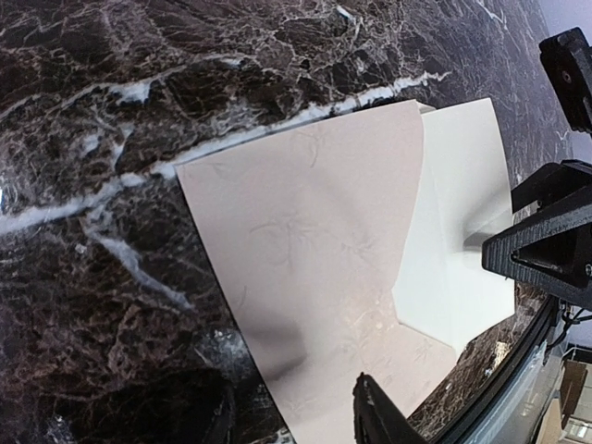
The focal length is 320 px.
Depth of the surface at column 118, row 100 from the viewer, in inches? Number only.
=> 2.9
Of the surface at column 431, row 33 and the surface at column 198, row 62, which lies nearer to the camera?
=> surface at column 198, row 62
Compare the depth of the surface at column 262, row 285 and the surface at column 517, row 350; which is closer to the camera?
=> surface at column 262, row 285
What's the depth of the surface at column 201, row 214 in this frame, in inches? Number only.
=> 3.5
How far is the surface at column 274, row 105 from where the picture was taken, in inches? Number only.
=> 3.9
Distance from the surface at column 431, row 33 to the surface at column 517, row 350, in inches? Number only.
=> 12.5
